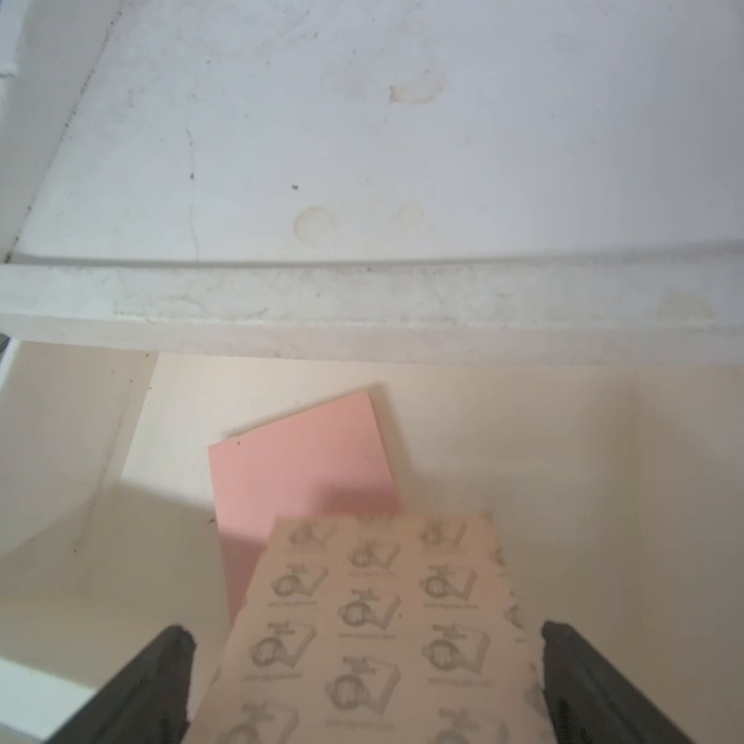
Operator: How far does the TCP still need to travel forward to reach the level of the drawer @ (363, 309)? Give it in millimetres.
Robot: 38mm
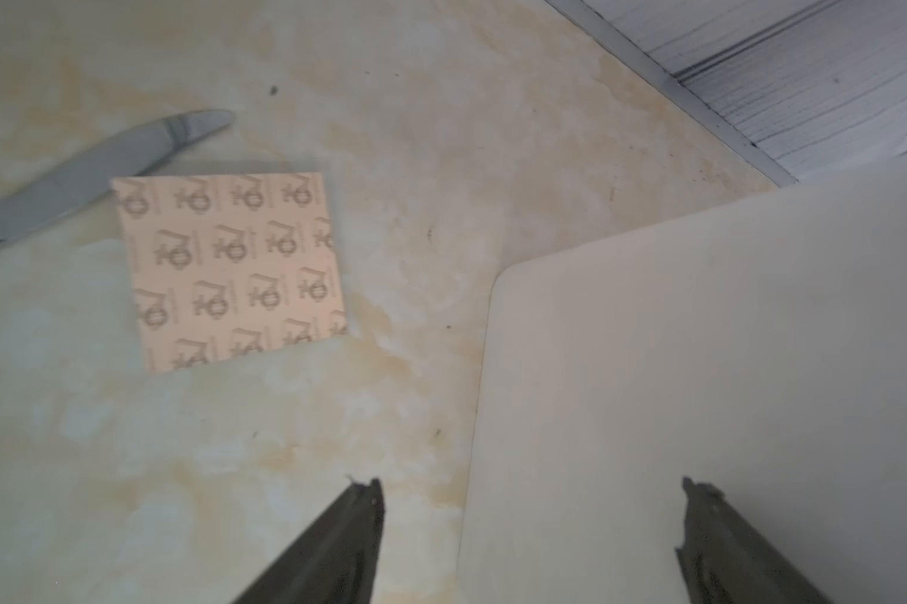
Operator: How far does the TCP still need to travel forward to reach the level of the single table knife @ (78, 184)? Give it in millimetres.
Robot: 98mm
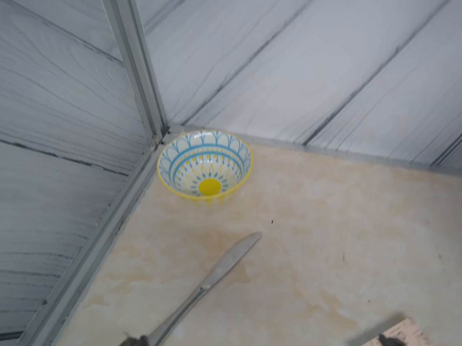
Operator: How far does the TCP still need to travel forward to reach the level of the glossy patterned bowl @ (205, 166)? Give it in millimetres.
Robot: 291mm
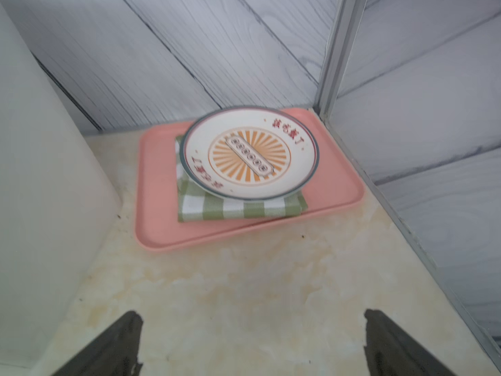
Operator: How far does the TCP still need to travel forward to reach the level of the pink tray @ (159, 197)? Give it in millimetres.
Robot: 195mm
